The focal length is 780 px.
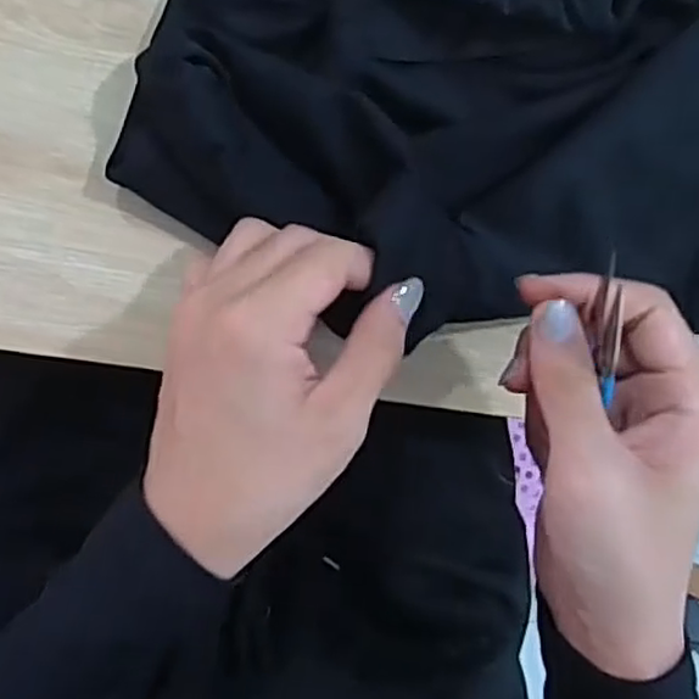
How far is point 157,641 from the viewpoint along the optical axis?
16.22 inches

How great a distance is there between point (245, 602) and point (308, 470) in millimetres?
175

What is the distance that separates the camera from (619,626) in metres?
0.306

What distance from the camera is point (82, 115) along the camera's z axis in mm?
365

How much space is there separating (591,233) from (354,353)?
15.0cm

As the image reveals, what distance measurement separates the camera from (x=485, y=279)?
366 millimetres

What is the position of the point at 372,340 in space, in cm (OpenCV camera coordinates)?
(0.9, -0.5, 31.6)

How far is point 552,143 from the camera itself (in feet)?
1.218

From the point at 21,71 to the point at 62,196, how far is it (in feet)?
0.205

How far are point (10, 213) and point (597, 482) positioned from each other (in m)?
0.289

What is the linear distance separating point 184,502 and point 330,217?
0.448 feet

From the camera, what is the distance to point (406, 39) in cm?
35.2

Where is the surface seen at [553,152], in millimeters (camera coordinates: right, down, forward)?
(100, -97, 373)

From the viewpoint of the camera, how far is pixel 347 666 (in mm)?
457

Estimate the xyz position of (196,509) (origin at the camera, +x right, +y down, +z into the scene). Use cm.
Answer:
(-5.6, 5.8, 29.7)

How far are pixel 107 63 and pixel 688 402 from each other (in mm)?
299

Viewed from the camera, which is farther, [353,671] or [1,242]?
[353,671]

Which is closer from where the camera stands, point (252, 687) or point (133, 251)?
point (133, 251)

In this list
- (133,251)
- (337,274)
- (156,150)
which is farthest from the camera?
(133,251)

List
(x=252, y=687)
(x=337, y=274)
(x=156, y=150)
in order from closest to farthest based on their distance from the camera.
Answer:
(x=337, y=274) < (x=156, y=150) < (x=252, y=687)

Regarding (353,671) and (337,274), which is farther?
(353,671)

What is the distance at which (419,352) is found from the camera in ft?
1.384

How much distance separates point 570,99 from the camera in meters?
0.373
